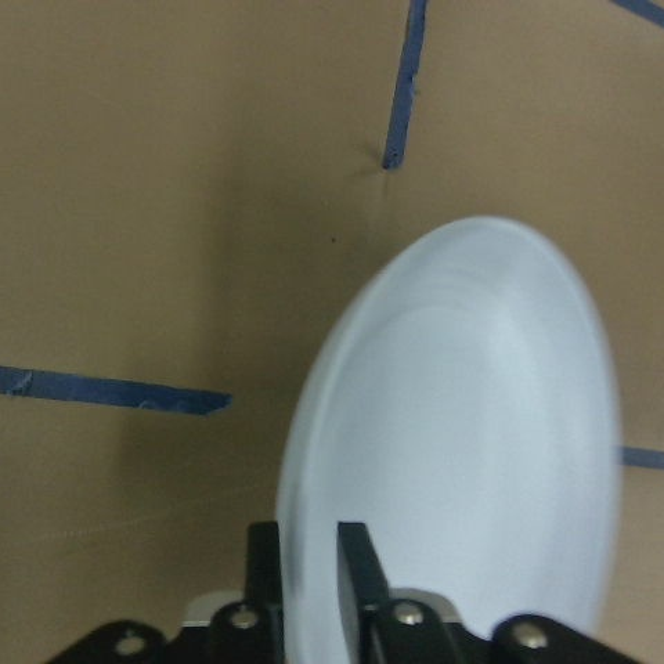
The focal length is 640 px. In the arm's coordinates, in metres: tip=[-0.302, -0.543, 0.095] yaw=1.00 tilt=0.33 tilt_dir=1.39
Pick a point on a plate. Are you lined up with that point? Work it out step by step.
Plate: pixel (455, 428)
Where the gripper would land: (306, 562)
Gap right in the image ≈ 0.082 m
Gap up in the image ≈ 0.024 m
Image right, in the arm's axes = (cos(yaw), sin(yaw)) = (cos(1.00), sin(1.00)) = (0.540, 0.841)
Image up, in the arm's axes = (-sin(yaw), cos(yaw)) = (-0.841, 0.540)
Move = gap right · image right + gap up · image up = 0.082 · (0.540, 0.841) + 0.024 · (-0.841, 0.540) = (0.024, 0.082) m
Goal = tip + move = (-0.302, -0.543) + (0.024, 0.082) = (-0.278, -0.461) m
Length of the move = √(0.024² + 0.082²) = 0.085 m
Lined up (within 0.02 m)? 0.085 ≥ 0.02, so no
